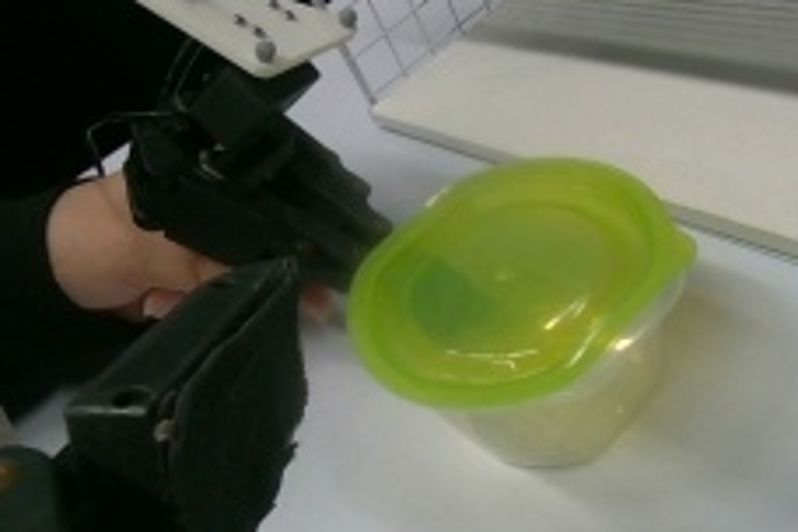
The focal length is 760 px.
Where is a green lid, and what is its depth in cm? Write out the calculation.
Position in the image: (509, 281)
Edges: (394, 390), (624, 175)
Size in pixels = √((624 − 394)² + (390 − 175)²) = 315 px
Physical size ≈ 10.0 cm
Depth = focal length × physical size ÷ size in pixels = 760 × 10.0 ÷ 315 = 24.1 cm
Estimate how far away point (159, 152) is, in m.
0.27
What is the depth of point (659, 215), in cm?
23.0
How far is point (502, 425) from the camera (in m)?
0.23
